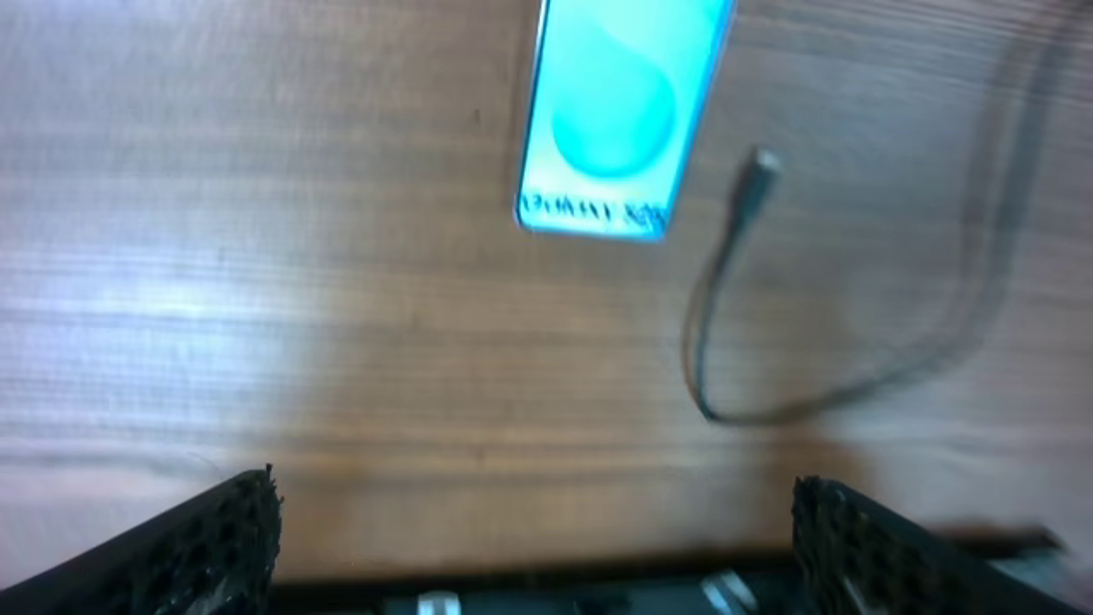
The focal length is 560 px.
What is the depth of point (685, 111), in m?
0.223
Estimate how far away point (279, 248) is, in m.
0.239
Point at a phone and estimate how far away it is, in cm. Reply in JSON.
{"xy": [627, 52], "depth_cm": 21.0}
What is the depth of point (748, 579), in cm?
40.6
